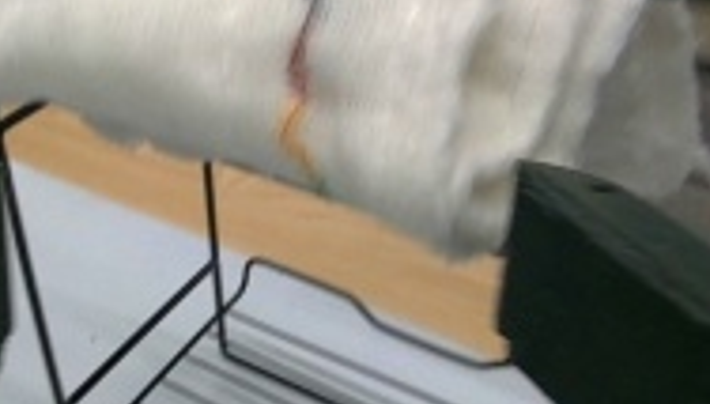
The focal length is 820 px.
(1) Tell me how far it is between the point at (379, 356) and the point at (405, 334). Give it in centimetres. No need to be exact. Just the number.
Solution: 2
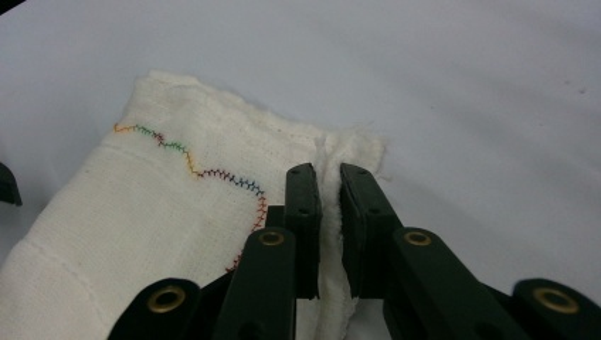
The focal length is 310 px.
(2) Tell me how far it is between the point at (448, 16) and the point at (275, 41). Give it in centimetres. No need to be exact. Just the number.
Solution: 9
